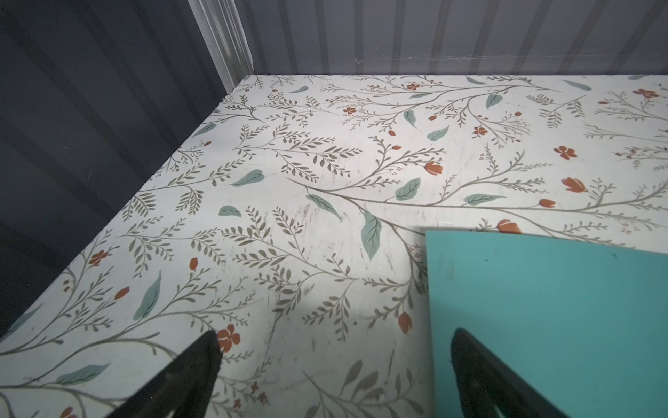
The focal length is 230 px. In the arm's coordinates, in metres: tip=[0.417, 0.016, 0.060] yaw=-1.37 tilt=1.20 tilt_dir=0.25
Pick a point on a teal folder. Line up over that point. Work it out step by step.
Teal folder: at (564, 305)
Where the gripper would land: (341, 368)
Gap right in the picture ≈ 0.127 m
Gap up in the picture ≈ 0.024 m
Picture right, in the arm's axes = (cos(yaw), sin(yaw)) = (cos(-1.37), sin(-1.37)) = (0.199, -0.980)
Picture up, in the arm's axes = (-sin(yaw), cos(yaw)) = (0.980, 0.199)
Move = gap right × picture right + gap up × picture up = 0.127 × (0.199, -0.980) + 0.024 × (0.980, 0.199) = (0.049, -0.120) m
Target = tip + move = (0.417, 0.016) + (0.049, -0.120) = (0.466, -0.104) m
Distance to move = √(0.049² + (-0.120)²) = 0.130 m
Lined up before the move (within 0.02 m)? 0.130 ≥ 0.02, so no
